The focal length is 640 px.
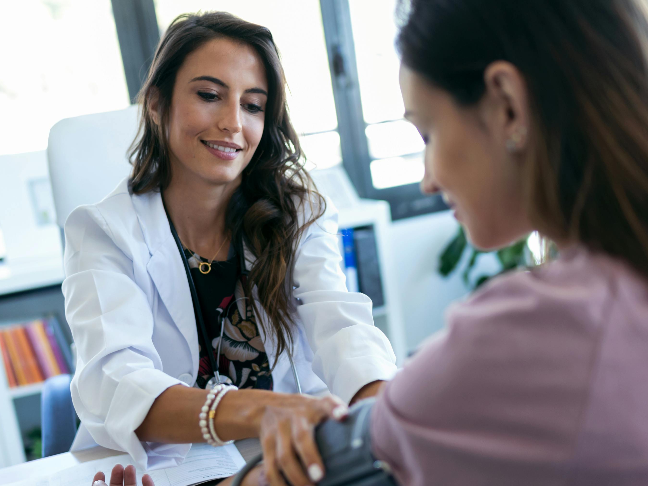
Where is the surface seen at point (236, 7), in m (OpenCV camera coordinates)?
(-0.40, -1.06, 2.88)

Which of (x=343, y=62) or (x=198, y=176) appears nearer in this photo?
(x=198, y=176)

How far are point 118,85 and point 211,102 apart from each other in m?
1.56

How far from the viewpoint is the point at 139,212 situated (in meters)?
1.35

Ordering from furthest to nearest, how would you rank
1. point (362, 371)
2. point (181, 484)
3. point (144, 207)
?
1. point (144, 207)
2. point (362, 371)
3. point (181, 484)

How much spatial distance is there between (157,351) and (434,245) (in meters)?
2.13

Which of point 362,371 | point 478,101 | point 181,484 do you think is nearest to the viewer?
point 478,101

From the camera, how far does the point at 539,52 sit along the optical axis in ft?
1.77

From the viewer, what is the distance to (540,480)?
0.46m

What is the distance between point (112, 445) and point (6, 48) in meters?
2.10

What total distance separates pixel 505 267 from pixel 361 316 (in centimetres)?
182

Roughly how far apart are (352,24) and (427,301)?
4.64 ft

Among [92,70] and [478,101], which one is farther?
[92,70]

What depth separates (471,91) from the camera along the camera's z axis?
23.1 inches

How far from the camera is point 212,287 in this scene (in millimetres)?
1369

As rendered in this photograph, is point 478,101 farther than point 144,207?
No

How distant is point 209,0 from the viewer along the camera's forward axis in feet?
9.52

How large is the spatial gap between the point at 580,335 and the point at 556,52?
0.24 meters

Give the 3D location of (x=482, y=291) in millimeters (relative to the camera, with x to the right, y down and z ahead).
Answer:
(134, 40, 535)

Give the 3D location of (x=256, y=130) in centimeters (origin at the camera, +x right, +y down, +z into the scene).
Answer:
(-15, -25, 144)

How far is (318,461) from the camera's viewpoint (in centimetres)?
68

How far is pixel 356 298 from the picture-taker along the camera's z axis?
4.24ft

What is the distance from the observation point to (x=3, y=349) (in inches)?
86.0
